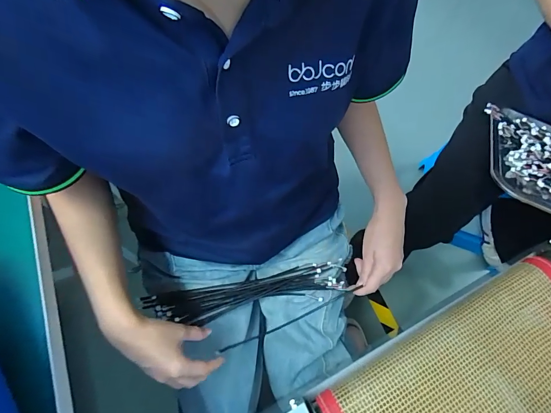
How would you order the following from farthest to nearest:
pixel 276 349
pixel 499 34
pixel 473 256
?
1. pixel 499 34
2. pixel 473 256
3. pixel 276 349

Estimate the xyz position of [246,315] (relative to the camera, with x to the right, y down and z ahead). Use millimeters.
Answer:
(-46, 180, 556)

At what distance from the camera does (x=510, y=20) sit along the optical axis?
1.905 metres

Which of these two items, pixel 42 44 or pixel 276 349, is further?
pixel 276 349

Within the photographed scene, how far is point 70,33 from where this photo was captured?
0.220 metres

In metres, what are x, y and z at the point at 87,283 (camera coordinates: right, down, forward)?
(-0.203, 0.084, 0.380)

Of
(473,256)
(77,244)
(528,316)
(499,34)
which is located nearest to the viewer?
(77,244)

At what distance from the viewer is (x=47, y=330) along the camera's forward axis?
1.047 ft

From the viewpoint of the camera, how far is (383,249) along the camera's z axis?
1.408ft

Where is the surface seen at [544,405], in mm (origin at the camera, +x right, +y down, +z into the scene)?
(336, 250, 391)

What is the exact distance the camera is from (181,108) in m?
0.269

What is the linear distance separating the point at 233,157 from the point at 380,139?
0.788 feet

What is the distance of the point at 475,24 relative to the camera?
80.50 inches

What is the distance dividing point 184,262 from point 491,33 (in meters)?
2.398

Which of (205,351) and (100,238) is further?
(205,351)

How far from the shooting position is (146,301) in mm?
506

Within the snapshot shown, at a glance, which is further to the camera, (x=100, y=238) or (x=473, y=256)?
(x=473, y=256)

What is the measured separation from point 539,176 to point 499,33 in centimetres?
202.1

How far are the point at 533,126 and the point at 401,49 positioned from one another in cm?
39.5

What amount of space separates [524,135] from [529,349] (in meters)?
0.371

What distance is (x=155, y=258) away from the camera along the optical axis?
545mm

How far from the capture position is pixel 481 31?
202.8cm

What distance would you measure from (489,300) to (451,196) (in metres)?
0.265
